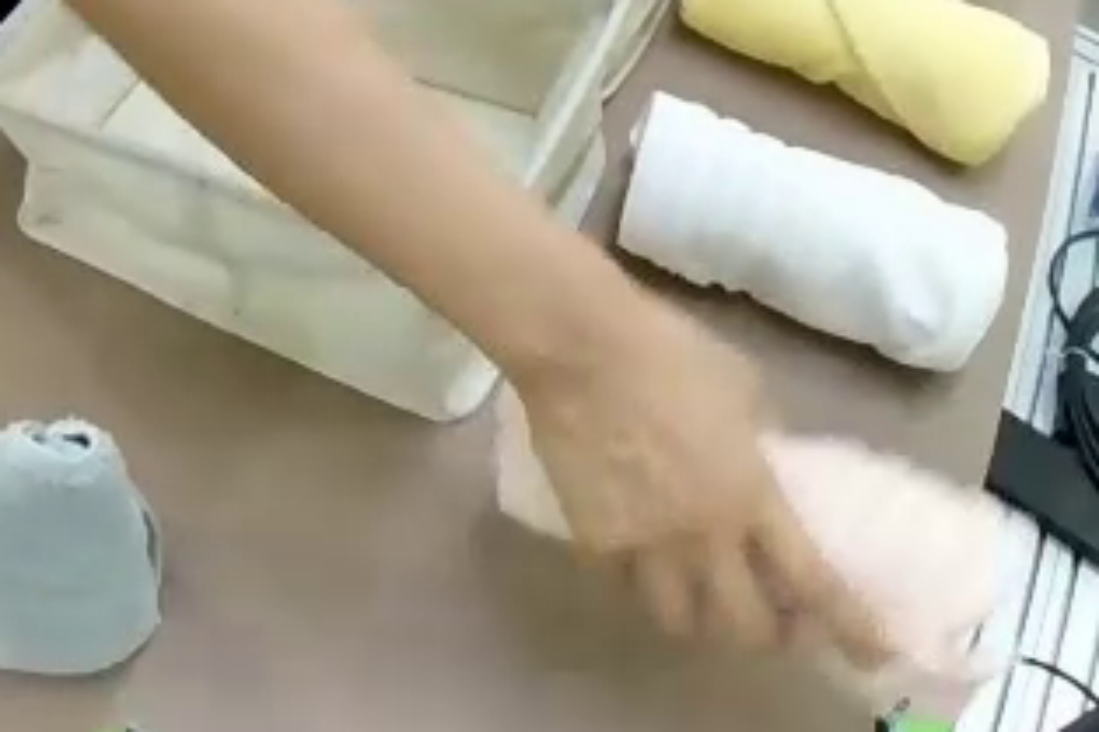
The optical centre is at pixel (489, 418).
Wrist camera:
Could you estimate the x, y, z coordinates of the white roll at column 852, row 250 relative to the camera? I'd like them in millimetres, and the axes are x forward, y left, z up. (634, -189, 85)
